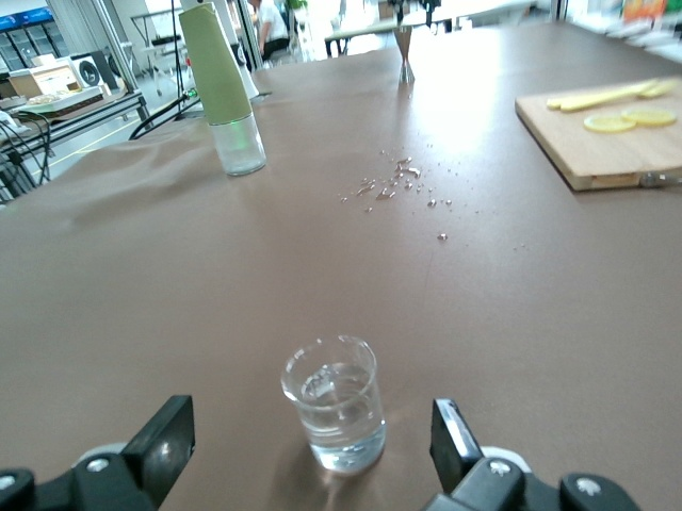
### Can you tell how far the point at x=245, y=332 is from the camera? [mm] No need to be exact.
334 mm

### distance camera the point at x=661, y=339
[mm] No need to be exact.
258 mm

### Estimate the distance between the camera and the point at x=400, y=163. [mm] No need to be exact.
581 mm

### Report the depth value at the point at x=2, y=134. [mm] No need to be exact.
1350 mm

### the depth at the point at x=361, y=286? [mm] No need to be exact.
358 mm

